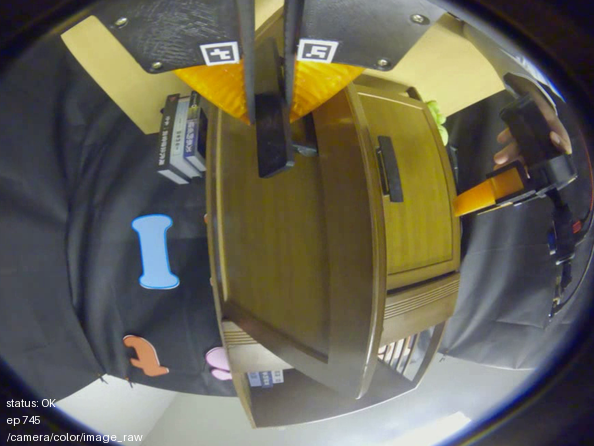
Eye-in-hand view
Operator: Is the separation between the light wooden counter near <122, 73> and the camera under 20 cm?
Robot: No
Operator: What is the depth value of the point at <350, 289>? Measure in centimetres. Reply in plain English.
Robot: 12.3 cm.
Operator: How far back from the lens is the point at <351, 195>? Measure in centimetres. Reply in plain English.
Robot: It's 12.0 cm away.
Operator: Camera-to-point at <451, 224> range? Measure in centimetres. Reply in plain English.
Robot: Roughly 43.5 cm from the viewpoint.
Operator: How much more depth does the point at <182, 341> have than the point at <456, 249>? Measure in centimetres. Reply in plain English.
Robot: By about 20.5 cm.
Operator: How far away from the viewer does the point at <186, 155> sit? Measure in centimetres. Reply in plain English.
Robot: The point at <186, 155> sits about 44.3 cm away.
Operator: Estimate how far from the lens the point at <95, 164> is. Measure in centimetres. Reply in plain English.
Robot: That's 54.9 cm.
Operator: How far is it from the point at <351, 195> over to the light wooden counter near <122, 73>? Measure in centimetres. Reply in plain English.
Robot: Straight line: 59.3 cm.
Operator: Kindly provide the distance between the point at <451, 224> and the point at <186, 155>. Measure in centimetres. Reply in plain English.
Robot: They're about 65.8 cm apart.
